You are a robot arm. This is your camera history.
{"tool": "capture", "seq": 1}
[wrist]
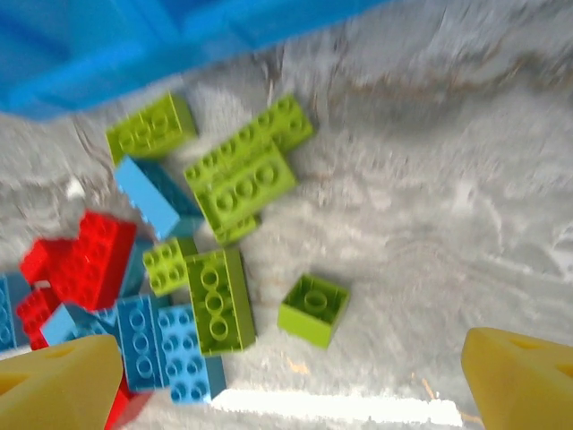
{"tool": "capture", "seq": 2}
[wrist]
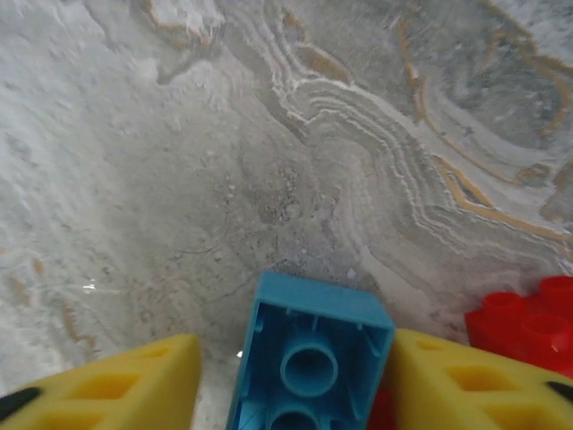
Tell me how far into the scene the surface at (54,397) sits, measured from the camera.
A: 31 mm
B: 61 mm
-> B
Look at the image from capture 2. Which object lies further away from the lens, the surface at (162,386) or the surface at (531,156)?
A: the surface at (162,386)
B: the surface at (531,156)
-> B
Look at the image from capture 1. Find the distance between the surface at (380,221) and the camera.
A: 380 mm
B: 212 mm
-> B
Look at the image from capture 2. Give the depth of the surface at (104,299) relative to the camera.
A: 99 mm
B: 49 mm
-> A
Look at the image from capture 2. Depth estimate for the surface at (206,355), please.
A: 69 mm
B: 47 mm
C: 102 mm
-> C
